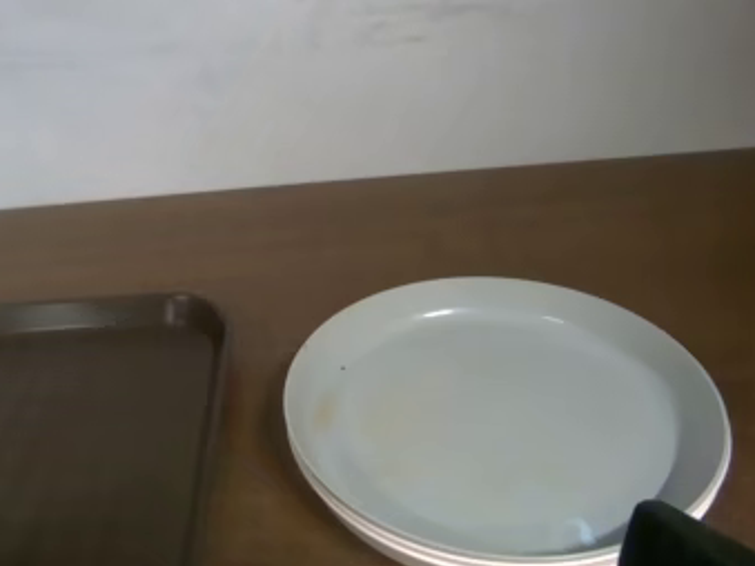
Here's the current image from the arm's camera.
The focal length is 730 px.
What distance lies between the tray @ (27, 413) and the tips of the gripper? Measure in inches. Leave out the unit.

12.7

Work out how far the gripper fingertips are from the plate @ (504, 408). Measure in inches. Leave out the unit.

10.6

